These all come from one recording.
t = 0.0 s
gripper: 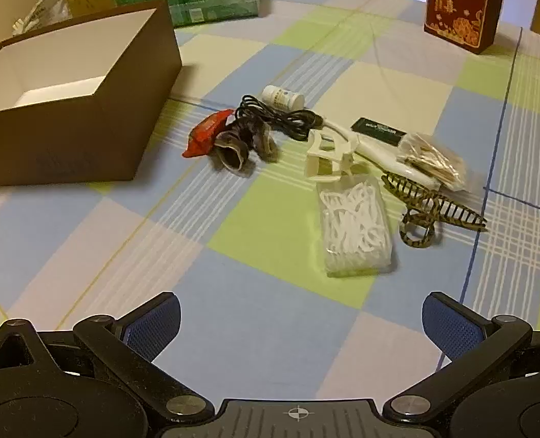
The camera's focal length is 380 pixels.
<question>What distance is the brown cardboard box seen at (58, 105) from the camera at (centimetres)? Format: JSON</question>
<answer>{"result_cm": 32.6}</answer>
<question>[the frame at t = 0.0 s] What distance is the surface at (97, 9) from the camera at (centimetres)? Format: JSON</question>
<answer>{"result_cm": 115.9}</answer>
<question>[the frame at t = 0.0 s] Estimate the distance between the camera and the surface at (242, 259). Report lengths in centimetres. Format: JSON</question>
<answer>{"result_cm": 33.0}</answer>
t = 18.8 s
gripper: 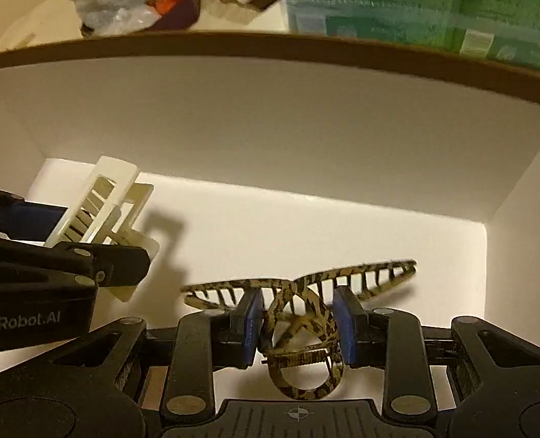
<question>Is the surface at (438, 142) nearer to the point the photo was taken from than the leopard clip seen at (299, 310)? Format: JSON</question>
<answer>{"result": false}</answer>
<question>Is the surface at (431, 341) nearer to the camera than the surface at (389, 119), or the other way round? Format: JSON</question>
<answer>{"result": "surface at (431, 341)"}</answer>
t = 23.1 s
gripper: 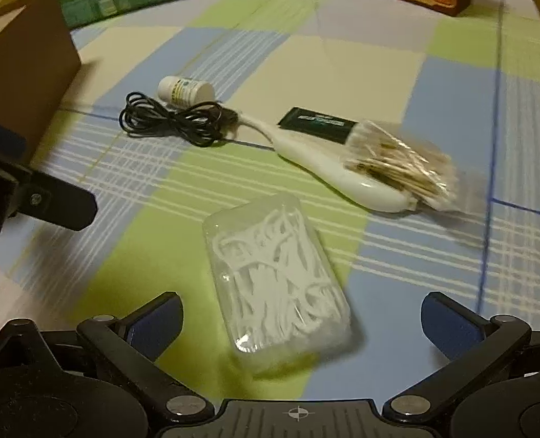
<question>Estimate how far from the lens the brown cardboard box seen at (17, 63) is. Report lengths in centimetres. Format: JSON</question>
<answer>{"result_cm": 28.1}</answer>
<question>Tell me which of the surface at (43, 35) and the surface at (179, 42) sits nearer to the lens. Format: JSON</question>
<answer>{"result": "surface at (43, 35)"}</answer>
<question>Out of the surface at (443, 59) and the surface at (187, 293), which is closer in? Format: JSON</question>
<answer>{"result": "surface at (187, 293)"}</answer>
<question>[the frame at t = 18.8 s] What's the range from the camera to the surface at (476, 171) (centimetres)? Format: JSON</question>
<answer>{"result_cm": 16.5}</answer>
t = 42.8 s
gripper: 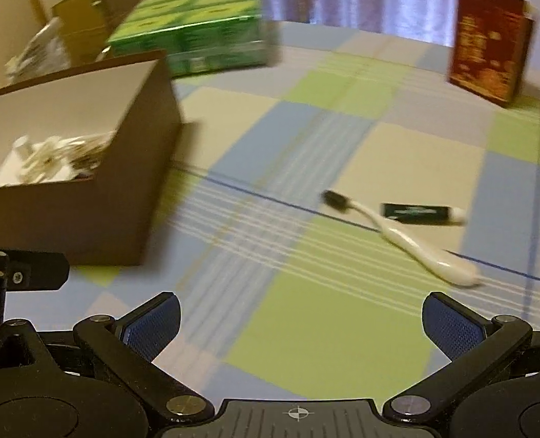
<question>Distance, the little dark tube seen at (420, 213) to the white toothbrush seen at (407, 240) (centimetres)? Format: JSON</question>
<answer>{"result_cm": 3.7}</answer>
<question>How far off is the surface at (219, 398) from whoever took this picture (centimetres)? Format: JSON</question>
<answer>{"result_cm": 26.8}</answer>
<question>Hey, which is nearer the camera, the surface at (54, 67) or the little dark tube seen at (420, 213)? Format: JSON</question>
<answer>{"result": "little dark tube seen at (420, 213)"}</answer>
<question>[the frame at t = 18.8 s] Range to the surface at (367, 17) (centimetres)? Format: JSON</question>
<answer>{"result_cm": 24.6}</answer>
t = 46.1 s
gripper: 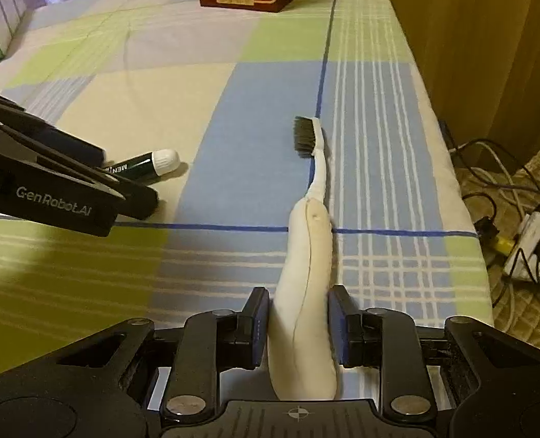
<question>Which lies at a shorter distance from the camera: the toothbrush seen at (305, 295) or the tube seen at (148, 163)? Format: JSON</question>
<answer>{"result": "toothbrush"}</answer>
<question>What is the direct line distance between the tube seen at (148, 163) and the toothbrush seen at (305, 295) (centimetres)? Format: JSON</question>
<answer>{"result_cm": 13.6}</answer>
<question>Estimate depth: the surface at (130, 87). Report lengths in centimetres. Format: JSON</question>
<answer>{"result_cm": 30.3}</answer>
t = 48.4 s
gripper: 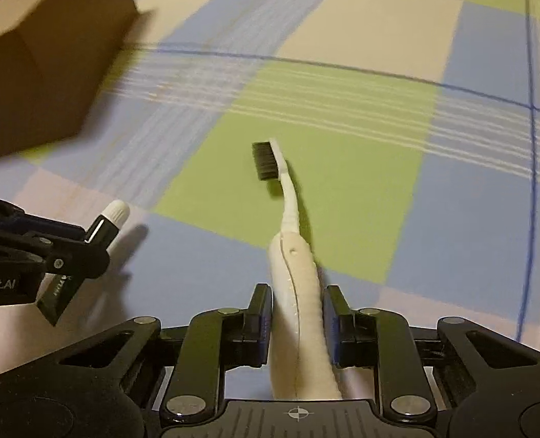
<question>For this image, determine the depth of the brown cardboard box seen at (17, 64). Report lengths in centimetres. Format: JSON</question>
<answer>{"result_cm": 23.3}</answer>
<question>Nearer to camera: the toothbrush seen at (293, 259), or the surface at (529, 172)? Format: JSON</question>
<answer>{"result": "toothbrush seen at (293, 259)"}</answer>
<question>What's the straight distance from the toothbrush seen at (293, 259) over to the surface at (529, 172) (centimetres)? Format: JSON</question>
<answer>{"result_cm": 16.8}</answer>
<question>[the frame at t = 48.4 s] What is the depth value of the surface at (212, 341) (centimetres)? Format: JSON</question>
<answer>{"result_cm": 8.3}</answer>
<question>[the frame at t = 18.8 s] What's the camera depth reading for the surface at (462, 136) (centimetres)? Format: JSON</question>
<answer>{"result_cm": 14.9}</answer>
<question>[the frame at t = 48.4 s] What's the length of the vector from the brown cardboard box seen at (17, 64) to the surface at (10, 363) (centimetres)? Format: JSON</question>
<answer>{"result_cm": 21.5}</answer>
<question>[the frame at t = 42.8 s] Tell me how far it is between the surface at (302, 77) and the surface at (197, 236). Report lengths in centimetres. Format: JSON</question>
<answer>{"result_cm": 31.9}</answer>
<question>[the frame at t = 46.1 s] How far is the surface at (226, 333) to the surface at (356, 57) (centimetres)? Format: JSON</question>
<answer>{"result_cm": 27.6}</answer>
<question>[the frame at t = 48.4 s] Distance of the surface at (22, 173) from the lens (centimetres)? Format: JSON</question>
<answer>{"result_cm": 29.1}</answer>
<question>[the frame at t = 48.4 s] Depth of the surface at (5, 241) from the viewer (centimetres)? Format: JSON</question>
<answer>{"result_cm": 13.0}</answer>
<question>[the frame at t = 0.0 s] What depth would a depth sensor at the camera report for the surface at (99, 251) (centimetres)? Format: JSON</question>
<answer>{"result_cm": 35.1}</answer>
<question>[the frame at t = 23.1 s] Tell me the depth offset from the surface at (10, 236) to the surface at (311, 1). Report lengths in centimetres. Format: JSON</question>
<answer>{"result_cm": 16.9}</answer>
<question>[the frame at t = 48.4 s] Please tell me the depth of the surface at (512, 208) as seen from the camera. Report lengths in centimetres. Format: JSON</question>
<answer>{"result_cm": 19.1}</answer>
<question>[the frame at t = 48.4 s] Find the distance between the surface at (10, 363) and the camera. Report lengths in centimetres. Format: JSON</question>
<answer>{"result_cm": 19.2}</answer>
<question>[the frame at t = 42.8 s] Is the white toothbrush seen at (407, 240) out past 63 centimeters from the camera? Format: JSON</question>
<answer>{"result": false}</answer>
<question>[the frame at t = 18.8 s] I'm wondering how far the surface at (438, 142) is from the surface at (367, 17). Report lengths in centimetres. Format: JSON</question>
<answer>{"result_cm": 14.4}</answer>
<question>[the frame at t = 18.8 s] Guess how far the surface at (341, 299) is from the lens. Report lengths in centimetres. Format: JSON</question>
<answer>{"result_cm": 11.8}</answer>
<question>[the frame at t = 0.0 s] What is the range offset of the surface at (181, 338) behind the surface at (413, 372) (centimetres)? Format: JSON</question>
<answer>{"result_cm": 4.0}</answer>
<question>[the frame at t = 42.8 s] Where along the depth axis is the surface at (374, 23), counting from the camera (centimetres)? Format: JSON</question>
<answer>{"result_cm": 143.5}</answer>
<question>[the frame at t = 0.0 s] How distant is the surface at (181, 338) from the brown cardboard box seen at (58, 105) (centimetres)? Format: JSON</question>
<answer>{"result_cm": 25.0}</answer>
